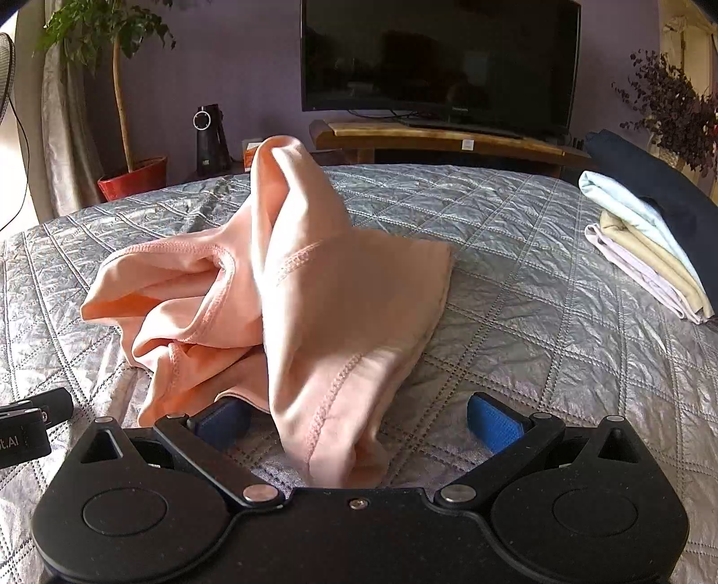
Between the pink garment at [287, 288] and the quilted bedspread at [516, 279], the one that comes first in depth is the pink garment.
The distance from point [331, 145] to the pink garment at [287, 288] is 717 millimeters.
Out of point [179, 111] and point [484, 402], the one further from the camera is point [179, 111].
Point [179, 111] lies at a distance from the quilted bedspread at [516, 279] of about 1171 millimeters.
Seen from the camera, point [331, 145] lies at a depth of 675 millimeters.
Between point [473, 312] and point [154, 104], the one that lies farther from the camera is point [154, 104].
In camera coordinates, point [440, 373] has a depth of 144 millimeters.
